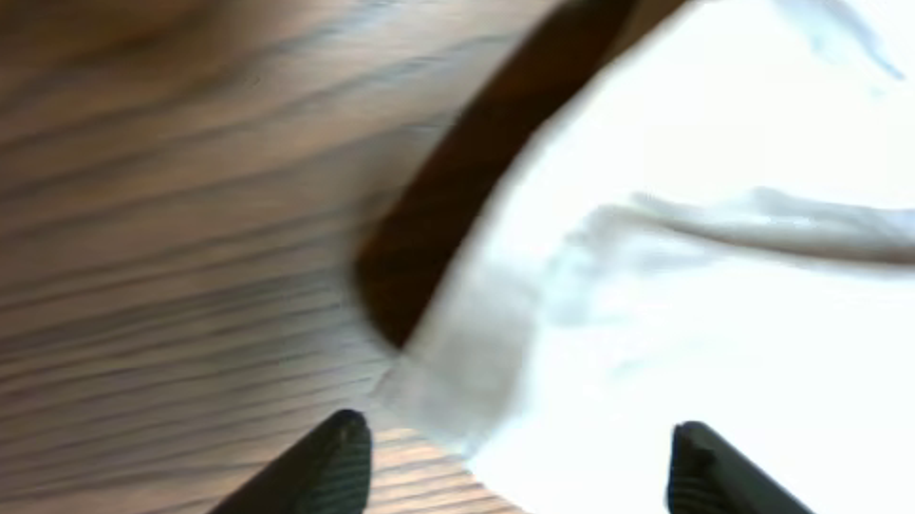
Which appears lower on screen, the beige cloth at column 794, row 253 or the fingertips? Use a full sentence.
In the camera image, the fingertips appear lower than the beige cloth at column 794, row 253.

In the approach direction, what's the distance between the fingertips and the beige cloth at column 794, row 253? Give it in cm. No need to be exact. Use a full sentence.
Ignoring sideways offset, the beige cloth at column 794, row 253 is ahead of the fingertips along the tool axis by 11 cm.

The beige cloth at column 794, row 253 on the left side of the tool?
no

